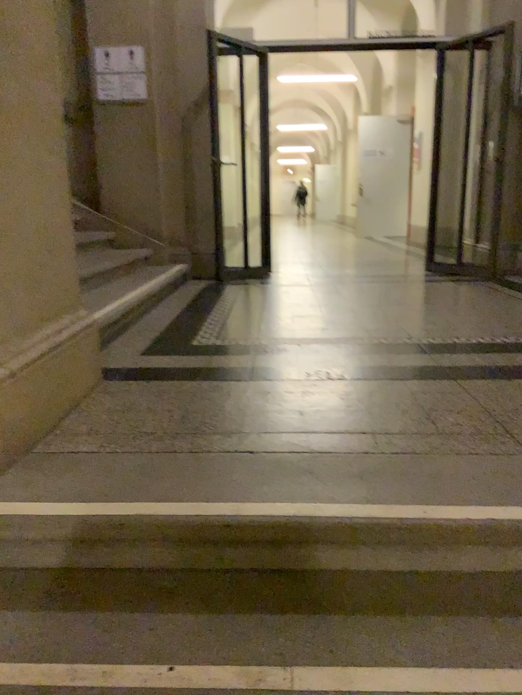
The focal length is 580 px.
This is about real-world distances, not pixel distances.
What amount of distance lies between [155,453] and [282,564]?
1.59 feet

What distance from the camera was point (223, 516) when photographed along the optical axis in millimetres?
1289

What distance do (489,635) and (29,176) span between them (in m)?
1.69

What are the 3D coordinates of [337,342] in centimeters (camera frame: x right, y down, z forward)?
(39, 1, 289)

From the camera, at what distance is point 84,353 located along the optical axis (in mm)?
2131

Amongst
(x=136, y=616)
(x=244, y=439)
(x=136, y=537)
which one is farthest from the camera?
(x=244, y=439)

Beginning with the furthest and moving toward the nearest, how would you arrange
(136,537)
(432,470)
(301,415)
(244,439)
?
(301,415) → (244,439) → (432,470) → (136,537)

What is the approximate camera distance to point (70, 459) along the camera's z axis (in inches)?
62.8

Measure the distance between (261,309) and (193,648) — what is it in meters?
2.78

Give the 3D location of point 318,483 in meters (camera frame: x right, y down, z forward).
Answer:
(0.14, 0.36, 1.43)

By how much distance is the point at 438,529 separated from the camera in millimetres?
1271

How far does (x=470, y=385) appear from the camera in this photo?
2.15m

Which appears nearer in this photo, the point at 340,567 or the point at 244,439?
the point at 340,567

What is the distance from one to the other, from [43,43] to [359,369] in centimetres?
164

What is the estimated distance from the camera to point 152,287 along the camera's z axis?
4027 millimetres

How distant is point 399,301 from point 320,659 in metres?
3.06

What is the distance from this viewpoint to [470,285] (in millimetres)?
4375

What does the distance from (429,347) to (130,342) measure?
150 cm

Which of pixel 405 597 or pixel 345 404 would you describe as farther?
pixel 345 404

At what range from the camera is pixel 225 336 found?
3.06 m

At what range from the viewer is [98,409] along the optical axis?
1967 millimetres

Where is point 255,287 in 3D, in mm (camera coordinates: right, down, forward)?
(-34, -414, 4582)

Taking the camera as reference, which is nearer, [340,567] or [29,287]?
[340,567]
